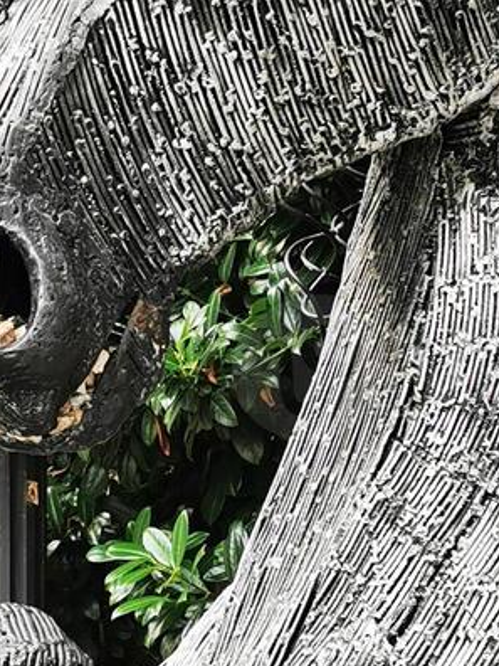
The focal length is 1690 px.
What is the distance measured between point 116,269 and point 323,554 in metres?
0.43

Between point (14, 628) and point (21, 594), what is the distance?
1717 mm

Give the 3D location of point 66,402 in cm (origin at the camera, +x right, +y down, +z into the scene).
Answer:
(-15, 6, 137)

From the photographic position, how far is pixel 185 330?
3.24 meters

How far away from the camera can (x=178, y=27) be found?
1369mm

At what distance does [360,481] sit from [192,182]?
0.39 meters

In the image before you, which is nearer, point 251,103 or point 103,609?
point 251,103

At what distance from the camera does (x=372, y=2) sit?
1.40 m

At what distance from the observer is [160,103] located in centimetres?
138

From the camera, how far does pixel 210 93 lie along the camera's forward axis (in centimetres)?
138

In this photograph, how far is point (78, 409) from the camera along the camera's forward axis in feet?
4.68

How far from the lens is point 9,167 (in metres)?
1.33

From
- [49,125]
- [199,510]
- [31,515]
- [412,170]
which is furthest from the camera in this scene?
[199,510]

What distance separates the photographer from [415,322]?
161 cm

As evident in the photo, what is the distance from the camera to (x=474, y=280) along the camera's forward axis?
1.57m

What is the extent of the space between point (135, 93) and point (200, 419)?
6.44ft

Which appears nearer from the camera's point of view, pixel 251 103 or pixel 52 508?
pixel 251 103

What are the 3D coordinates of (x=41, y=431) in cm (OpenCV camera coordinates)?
(-17, 8, 138)

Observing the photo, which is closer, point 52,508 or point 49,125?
point 49,125

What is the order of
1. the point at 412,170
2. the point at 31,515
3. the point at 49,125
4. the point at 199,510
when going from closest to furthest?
the point at 49,125
the point at 412,170
the point at 31,515
the point at 199,510

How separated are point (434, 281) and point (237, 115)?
301mm

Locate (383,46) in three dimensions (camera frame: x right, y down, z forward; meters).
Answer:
(0.11, -0.24, 1.41)

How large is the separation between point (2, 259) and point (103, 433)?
0.69 feet
